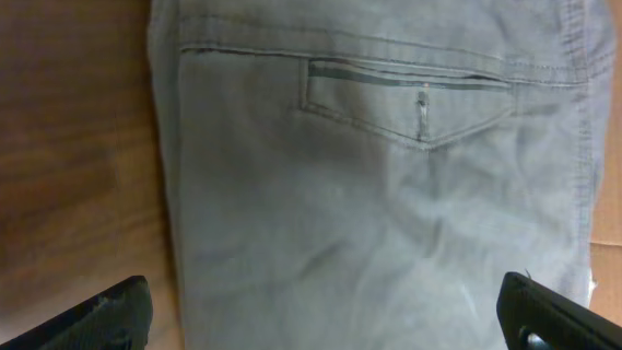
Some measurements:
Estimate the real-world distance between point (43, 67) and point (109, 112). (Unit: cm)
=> Around 2.3 cm.
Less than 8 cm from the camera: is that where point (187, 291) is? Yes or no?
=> No.
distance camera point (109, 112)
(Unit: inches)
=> Around 5.2 in.
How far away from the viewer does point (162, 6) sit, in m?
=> Around 0.137 m.
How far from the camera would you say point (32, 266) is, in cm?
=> Around 11.8 cm.
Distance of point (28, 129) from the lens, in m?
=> Around 0.117 m.
